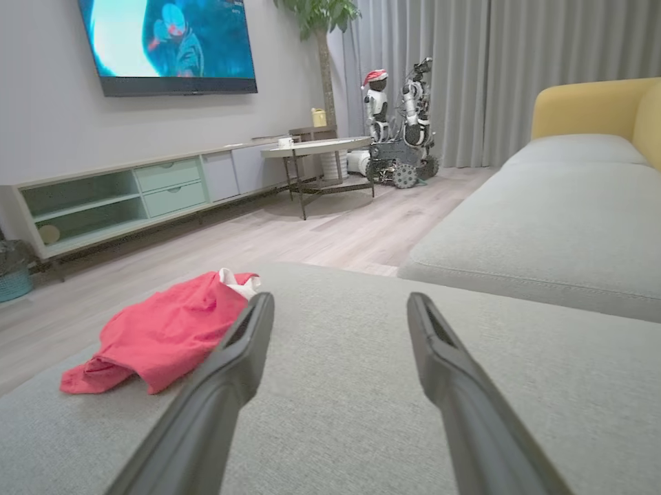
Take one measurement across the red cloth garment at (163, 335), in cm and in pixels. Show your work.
True span ≈ 19.8 cm
Endpoints: (77, 393), (232, 290)
Span in the image = √((232 − 77)² + (393 − 290)²) = 186 px
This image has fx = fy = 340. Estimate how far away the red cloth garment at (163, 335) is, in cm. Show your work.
Distance from the camera = focal length × true span ÷ span in the image = 340 × 19.8 ÷ 186 = 36.2 cm
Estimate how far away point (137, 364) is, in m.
0.32
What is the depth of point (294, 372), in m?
0.34
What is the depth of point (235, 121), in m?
2.72
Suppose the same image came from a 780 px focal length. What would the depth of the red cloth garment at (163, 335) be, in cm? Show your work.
Distance from the camera = focal length × true span ÷ span in the image = 780 × 19.8 ÷ 186 = 83.0 cm
